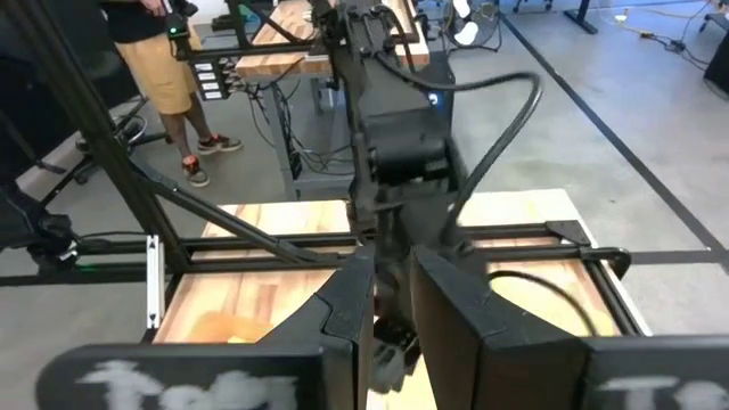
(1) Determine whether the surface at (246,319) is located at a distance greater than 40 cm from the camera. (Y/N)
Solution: Y
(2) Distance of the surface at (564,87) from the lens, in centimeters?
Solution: The camera is 297 cm from the surface at (564,87).
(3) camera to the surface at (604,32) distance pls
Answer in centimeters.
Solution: 380 cm, roughly.
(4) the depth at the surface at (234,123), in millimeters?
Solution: I'd estimate 2801 mm.
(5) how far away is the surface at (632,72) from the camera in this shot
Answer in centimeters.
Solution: Roughly 309 cm from the viewpoint.
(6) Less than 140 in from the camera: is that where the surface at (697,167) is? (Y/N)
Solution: Y
